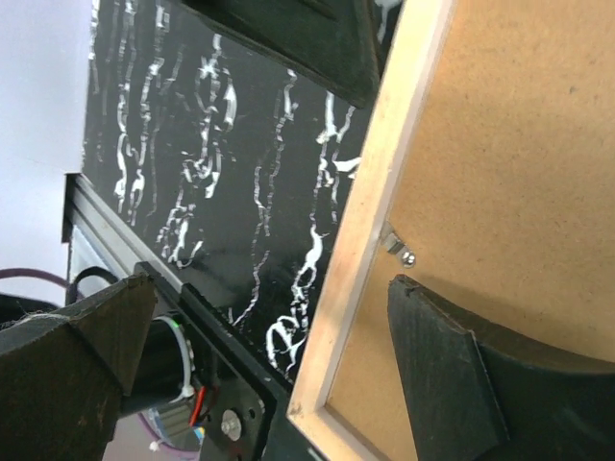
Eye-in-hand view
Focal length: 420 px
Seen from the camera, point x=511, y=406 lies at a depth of 7.0 cm.
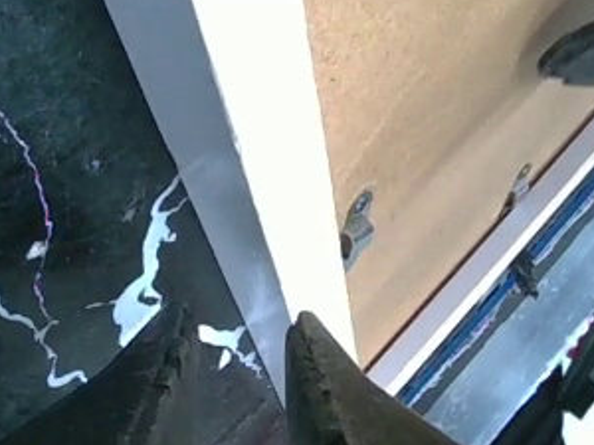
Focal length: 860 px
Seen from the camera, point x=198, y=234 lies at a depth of 16.2 cm.
